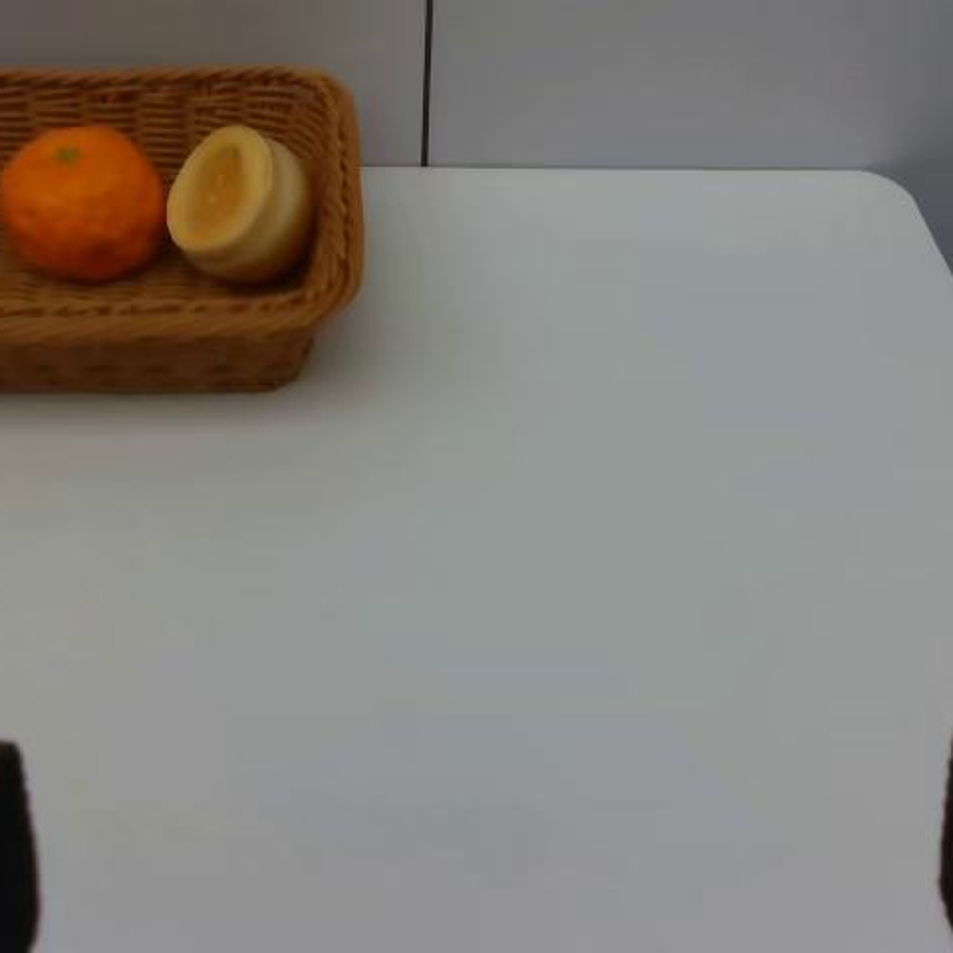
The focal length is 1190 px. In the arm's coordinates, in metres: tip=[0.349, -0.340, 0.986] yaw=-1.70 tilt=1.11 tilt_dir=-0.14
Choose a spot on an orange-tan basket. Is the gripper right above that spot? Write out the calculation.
Orange-tan basket: at (112, 348)
Going straight down, the gripper lands: below the picture
Offset right in the picture ≈ -0.141 m
Offset up in the picture ≈ 0.325 m
Picture right, in the arm's axes = (cos(yaw), sin(yaw)) = (cos(-1.70), sin(-1.70)) = (-0.129, -0.992)
Picture up, in the arm's axes = (-sin(yaw), cos(yaw)) = (0.992, -0.129)
Move = offset right × picture right + offset up × picture up = -0.141 × (-0.129, -0.992) + 0.325 × (0.992, -0.129) = (0.341, 0.098) m
Goal = tip + move = (0.349, -0.340) + (0.341, 0.098) = (0.690, -0.242) m
Length of the move = √(0.341² + 0.098²) = 0.355 m
Lined up (within 0.02 m)? 0.355 ≥ 0.02, so no
